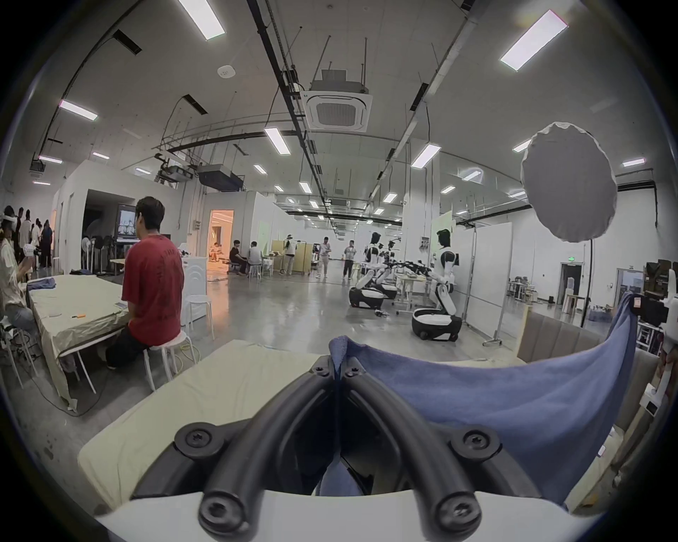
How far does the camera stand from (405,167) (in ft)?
20.796

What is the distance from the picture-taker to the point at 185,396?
526 millimetres

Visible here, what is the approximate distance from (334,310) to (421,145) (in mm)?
5946

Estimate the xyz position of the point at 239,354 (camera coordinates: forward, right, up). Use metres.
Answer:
(0.957, -0.545, -0.453)

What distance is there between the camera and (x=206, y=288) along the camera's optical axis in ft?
8.035

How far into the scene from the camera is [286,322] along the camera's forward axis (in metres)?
2.969

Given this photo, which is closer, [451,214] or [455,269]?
[451,214]

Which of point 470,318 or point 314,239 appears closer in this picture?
point 470,318

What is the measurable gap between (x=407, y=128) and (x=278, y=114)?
3.236m

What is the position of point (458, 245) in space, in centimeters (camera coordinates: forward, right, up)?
(372.9, 250.2, 54.9)

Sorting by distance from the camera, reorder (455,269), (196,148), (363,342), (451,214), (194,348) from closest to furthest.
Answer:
(194,348) → (363,342) → (451,214) → (455,269) → (196,148)

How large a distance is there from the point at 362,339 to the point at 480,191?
851.0cm

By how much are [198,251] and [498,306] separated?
897.3 cm

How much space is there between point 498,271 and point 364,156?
6.175 m

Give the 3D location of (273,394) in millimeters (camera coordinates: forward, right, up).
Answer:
(690, -267, -500)

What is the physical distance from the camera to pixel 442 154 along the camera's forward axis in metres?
5.971

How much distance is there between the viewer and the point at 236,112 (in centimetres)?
389.4

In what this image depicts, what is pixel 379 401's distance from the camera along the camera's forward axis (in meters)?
0.069

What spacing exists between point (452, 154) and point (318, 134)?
16.276ft

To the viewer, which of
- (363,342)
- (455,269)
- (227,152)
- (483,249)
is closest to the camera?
(363,342)

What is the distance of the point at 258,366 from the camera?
87.9 centimetres

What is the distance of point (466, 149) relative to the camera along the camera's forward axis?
5.126 meters

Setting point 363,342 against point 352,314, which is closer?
point 363,342
